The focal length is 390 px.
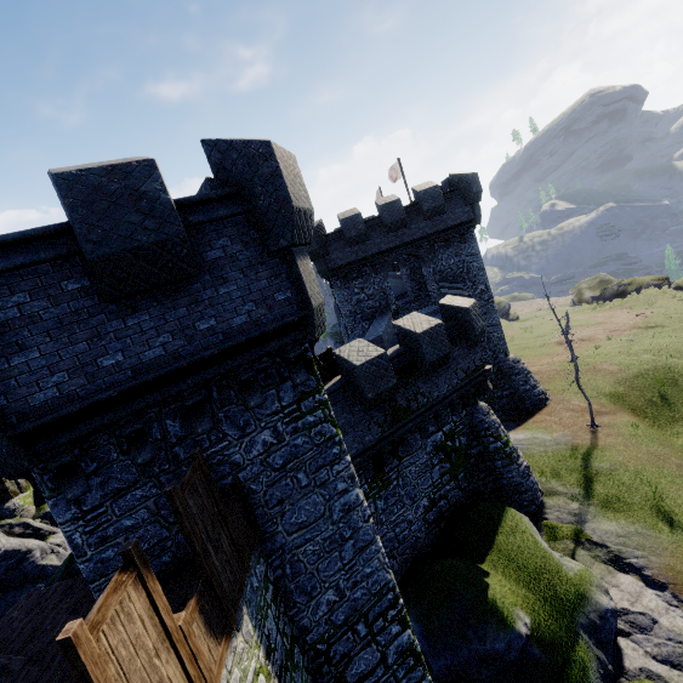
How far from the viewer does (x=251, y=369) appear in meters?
7.00

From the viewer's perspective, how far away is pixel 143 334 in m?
5.97

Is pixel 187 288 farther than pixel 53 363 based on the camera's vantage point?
Yes

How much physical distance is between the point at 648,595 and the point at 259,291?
16412mm

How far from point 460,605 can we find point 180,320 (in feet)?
44.7

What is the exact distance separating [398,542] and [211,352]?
12860 millimetres

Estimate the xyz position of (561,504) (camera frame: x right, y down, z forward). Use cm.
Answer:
(969, 715, 1778)

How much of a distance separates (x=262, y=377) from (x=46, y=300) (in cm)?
362

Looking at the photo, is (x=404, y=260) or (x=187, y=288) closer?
(x=187, y=288)

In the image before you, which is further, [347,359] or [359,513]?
[347,359]

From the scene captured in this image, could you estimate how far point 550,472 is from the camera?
19541 millimetres

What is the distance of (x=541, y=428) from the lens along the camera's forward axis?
908 inches

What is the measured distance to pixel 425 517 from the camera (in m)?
16.5

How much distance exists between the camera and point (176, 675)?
4090 millimetres

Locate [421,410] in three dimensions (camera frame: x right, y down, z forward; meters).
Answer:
(3.16, 2.71, 15.67)

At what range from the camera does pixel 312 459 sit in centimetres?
801

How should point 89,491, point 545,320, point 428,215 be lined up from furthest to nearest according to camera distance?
1. point 545,320
2. point 428,215
3. point 89,491

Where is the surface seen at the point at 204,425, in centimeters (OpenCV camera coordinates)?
(-239, 144, 675)

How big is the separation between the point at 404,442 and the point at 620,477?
10506mm

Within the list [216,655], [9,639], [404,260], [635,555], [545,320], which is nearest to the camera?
[216,655]

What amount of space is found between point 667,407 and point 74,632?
29.2 meters

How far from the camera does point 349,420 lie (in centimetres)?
1401

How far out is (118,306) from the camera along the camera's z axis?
5791 mm
